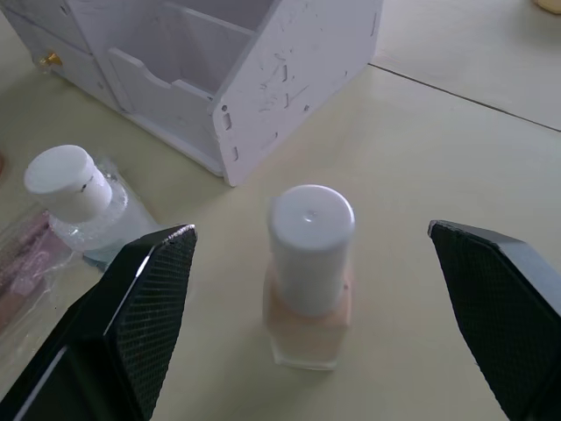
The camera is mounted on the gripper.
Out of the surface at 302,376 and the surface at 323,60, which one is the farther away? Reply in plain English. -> In terms of distance to the camera, between the surface at 302,376 and the surface at 323,60 the larger belongs to the surface at 323,60.
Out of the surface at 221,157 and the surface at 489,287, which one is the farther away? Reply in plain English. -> In terms of distance to the camera, between the surface at 221,157 and the surface at 489,287 the larger belongs to the surface at 221,157.
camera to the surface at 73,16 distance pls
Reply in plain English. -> The range from the camera to the surface at 73,16 is 21.2 centimetres.
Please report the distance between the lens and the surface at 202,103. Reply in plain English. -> The z-distance from the camera to the surface at 202,103 is 19.6 centimetres.
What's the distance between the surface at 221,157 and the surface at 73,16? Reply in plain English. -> The Euclidean distance from the surface at 221,157 to the surface at 73,16 measures 12.8 centimetres.
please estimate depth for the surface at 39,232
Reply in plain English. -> Along the camera's viewing axis, the surface at 39,232 is 22.0 centimetres out.
